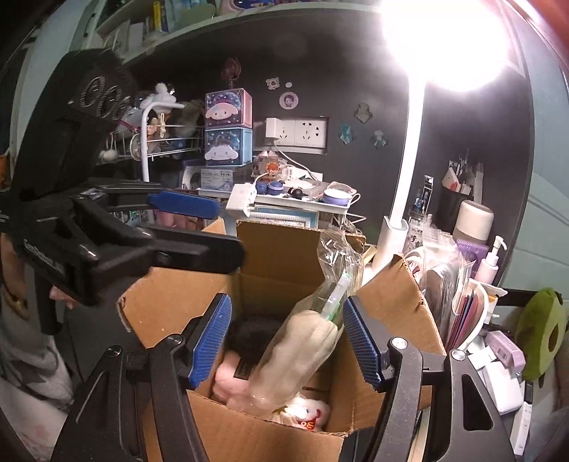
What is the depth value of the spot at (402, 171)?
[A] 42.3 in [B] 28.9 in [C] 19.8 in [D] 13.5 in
D

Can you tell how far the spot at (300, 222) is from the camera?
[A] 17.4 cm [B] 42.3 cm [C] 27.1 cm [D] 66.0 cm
B

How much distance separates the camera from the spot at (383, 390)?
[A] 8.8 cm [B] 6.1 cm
B

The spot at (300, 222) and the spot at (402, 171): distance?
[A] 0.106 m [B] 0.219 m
B

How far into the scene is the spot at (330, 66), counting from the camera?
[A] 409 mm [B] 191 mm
A

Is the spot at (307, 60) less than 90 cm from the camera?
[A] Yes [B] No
A

